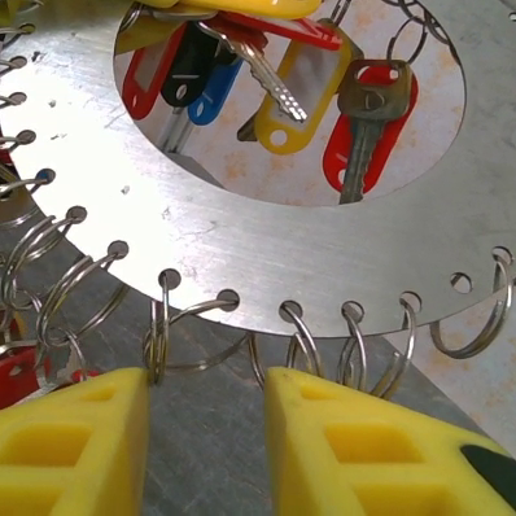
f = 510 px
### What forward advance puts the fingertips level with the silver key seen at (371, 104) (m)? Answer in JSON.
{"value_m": 0.083}

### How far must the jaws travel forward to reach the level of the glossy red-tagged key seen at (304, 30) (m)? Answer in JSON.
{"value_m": 0.084}

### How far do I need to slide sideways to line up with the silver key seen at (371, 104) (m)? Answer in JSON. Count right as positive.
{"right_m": 0.049}

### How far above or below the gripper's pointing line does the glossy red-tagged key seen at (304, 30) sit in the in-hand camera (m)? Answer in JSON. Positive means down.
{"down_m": -0.053}

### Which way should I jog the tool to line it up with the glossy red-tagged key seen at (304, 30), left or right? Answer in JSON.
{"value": "right"}

